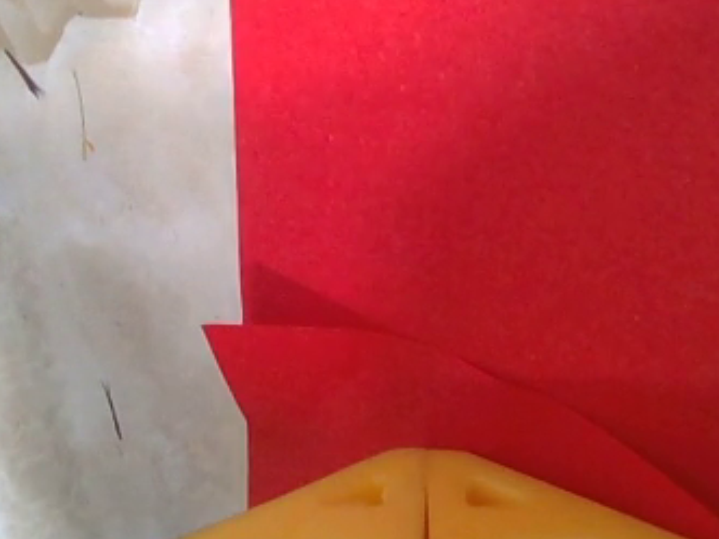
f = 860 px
Query: Distance of the sheet at (665, 31) from the gripper fingertips?
1: 0.03 m 2: 0.06 m
Result: 2
